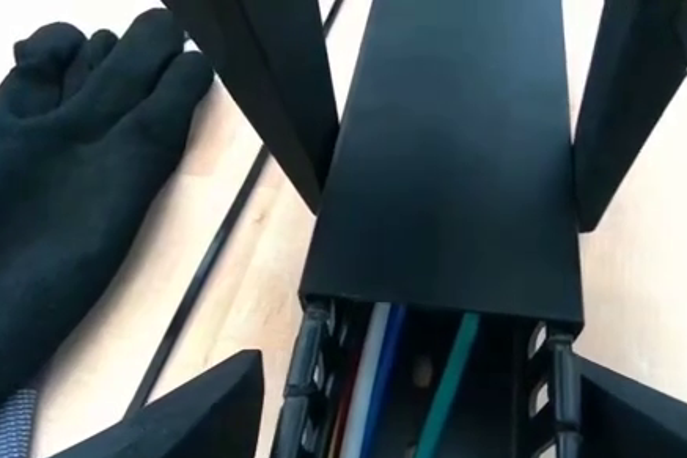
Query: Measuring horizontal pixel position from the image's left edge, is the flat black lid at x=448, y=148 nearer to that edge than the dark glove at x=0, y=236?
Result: no
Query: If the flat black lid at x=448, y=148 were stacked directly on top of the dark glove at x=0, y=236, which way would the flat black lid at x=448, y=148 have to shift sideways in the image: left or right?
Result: left
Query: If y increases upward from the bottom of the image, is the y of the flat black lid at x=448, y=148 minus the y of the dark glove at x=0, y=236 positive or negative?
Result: positive
